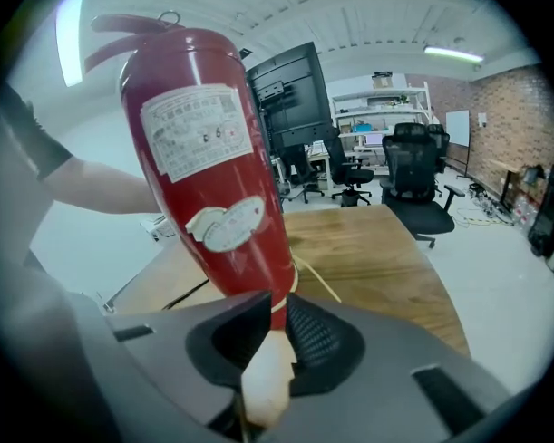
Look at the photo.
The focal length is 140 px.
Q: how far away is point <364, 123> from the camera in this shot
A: Around 215.8 centimeters
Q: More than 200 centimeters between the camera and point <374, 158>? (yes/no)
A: Yes
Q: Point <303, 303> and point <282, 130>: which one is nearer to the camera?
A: Point <303, 303>
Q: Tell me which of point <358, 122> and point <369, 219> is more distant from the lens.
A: Point <358, 122>
